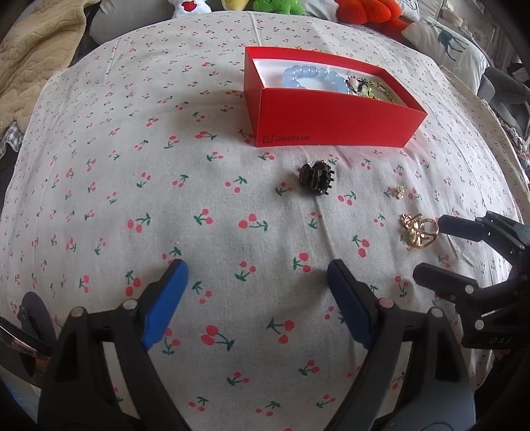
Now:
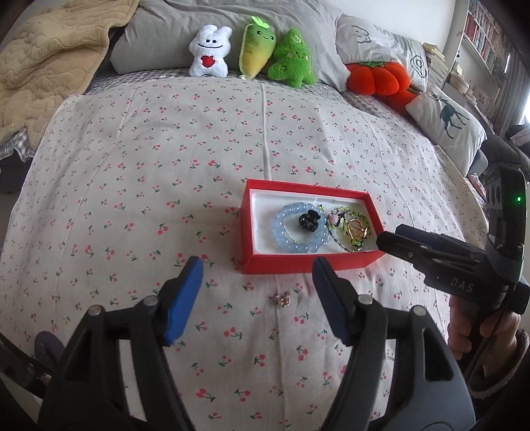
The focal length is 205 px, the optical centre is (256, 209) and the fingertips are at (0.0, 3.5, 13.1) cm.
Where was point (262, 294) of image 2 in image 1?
[287, 165]
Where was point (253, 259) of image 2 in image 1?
[266, 95]
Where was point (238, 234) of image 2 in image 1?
[243, 108]
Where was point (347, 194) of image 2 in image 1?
[362, 67]
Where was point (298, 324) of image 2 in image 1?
[345, 205]
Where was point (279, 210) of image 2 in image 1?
[289, 68]
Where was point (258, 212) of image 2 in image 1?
[264, 74]
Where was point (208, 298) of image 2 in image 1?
[211, 173]
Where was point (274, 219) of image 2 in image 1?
[285, 76]
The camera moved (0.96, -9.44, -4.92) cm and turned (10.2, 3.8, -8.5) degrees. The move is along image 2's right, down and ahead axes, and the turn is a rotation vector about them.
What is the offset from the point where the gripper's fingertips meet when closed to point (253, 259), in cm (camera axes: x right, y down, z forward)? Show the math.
Match in image 1: (266, 95)
Lens distortion: too large to triangulate
Depth ≈ 18.3 cm
Right of the camera ≈ -0.2 cm
Down from the camera ≈ 4.6 cm
Offset = (right, down, depth) - fingertips = (-0.2, 4.6, 18.3) - (0.0, 3.5, 13.1) = (-0.2, 1.1, 5.2) cm
Would closing now pinch that exact spot? no
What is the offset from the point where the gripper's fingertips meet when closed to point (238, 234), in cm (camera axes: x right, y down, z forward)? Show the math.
Match in image 1: (243, 108)
Lens distortion: too large to triangulate
Depth ≈ 24.2 cm
Right of the camera ≈ -2.2 cm
Down from the camera ≈ 3.1 cm
Offset = (right, down, depth) - fingertips = (-2.2, 3.1, 24.2) - (0.0, 3.5, 13.1) = (-2.2, -0.4, 11.1) cm
Would closing now pinch that exact spot? no
